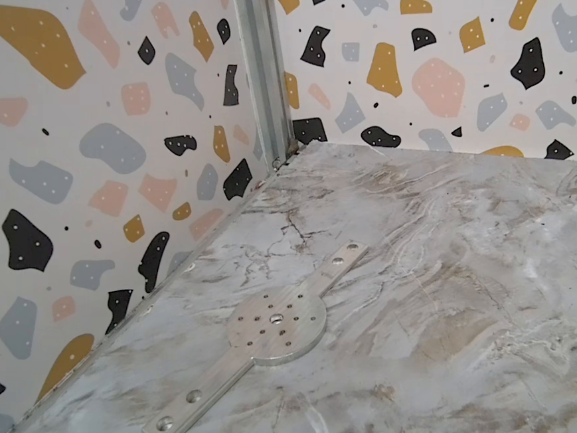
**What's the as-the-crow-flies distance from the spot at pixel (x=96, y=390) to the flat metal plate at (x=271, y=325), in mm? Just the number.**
110

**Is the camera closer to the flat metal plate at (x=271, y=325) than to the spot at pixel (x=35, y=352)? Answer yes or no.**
Yes.

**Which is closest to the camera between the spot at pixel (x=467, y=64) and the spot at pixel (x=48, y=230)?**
spot at pixel (x=48, y=230)

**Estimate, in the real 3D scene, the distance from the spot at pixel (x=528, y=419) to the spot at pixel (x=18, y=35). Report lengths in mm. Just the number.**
380

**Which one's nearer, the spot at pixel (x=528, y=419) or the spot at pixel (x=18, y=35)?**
spot at pixel (x=528, y=419)

